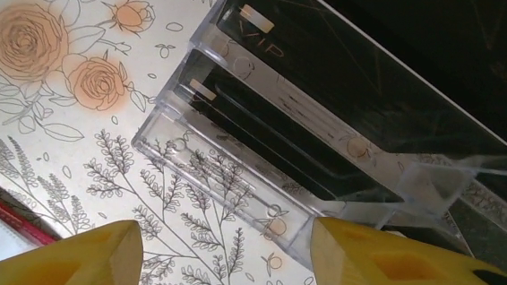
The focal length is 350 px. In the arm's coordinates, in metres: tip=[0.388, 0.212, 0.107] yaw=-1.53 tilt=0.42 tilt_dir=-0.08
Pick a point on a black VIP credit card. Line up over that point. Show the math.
Black VIP credit card: pixel (253, 10)
Going straight down, the gripper lands at: (215, 165)
Offset right in the picture ≈ 0.010 m
Offset up in the picture ≈ 0.062 m
Picture right, in the arm's axes = (cos(yaw), sin(yaw)) = (cos(-1.53), sin(-1.53)) = (0.041, -0.999)
Picture up, in the arm's axes = (-sin(yaw), cos(yaw)) = (0.999, 0.041)
Move = offset right × picture right + offset up × picture up = 0.010 × (0.041, -0.999) + 0.062 × (0.999, 0.041) = (0.062, -0.007) m
New position = tip + move = (0.388, 0.212) + (0.062, -0.007) = (0.450, 0.205) m
Distance to move = √(0.062² + (-0.007)²) = 0.062 m
Lined up to begin with (within 0.02 m)? 0.062 ≥ 0.02, so no
